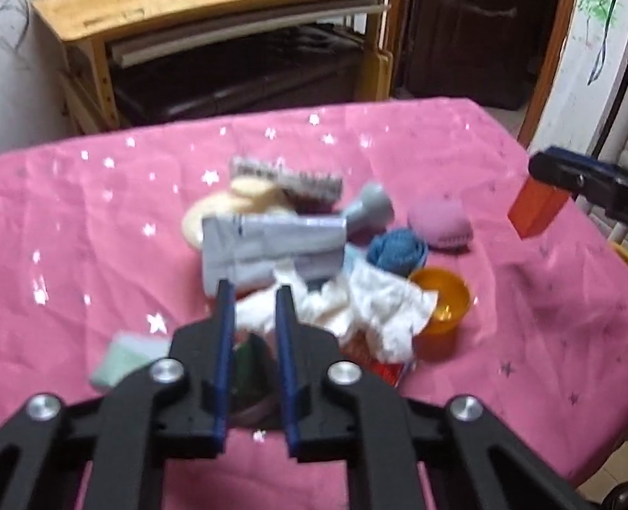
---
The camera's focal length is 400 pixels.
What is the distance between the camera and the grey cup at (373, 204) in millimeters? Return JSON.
{"answer_mm": 271}

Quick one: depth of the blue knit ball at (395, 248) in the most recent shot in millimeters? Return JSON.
{"answer_mm": 242}

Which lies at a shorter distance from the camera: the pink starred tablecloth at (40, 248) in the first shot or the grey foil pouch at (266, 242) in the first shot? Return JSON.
{"answer": "grey foil pouch"}

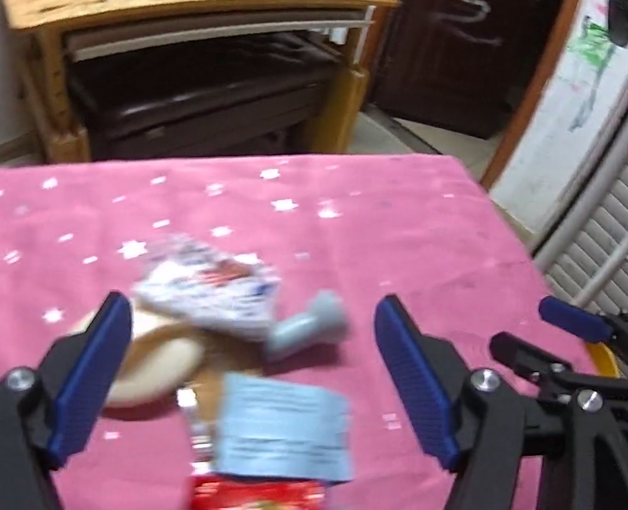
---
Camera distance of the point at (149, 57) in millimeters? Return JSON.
{"answer_mm": 961}

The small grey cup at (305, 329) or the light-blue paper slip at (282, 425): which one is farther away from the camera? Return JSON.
{"answer": "small grey cup"}

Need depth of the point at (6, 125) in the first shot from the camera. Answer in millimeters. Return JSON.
{"answer_mm": 1063}

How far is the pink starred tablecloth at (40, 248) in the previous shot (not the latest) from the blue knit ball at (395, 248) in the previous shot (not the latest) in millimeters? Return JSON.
{"answer_mm": 246}

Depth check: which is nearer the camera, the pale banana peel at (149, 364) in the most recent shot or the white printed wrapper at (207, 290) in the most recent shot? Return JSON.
{"answer": "pale banana peel"}

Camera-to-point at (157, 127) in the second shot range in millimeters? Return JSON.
{"answer_mm": 881}

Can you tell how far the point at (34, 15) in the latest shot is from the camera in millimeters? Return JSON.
{"answer_mm": 488}

